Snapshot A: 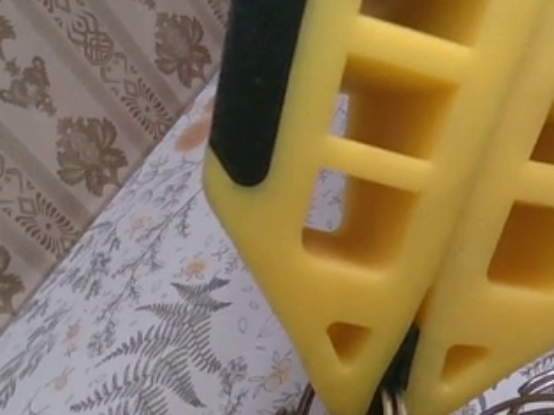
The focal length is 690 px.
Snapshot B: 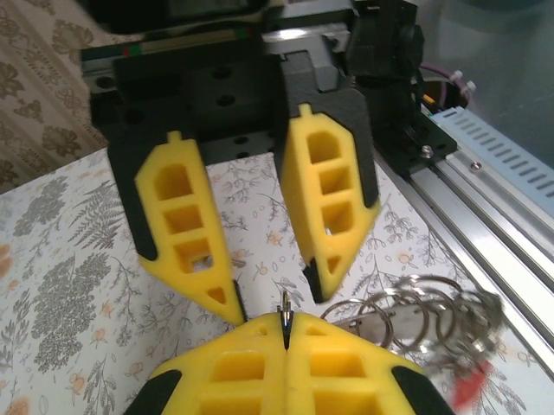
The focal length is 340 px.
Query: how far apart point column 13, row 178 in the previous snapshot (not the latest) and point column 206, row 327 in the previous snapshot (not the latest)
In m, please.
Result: Approximately 0.247m.
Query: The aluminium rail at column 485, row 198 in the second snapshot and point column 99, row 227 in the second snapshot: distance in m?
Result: That's roughly 0.477m.
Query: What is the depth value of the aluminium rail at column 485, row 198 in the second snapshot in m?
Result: Close to 0.320m.
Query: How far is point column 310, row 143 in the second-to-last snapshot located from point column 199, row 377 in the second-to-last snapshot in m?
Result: That's roughly 0.321m.
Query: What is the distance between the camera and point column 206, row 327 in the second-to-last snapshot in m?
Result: About 0.392m.
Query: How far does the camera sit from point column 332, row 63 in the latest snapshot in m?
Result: Approximately 0.110m.
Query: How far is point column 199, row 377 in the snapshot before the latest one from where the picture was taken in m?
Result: Its depth is about 0.366m.
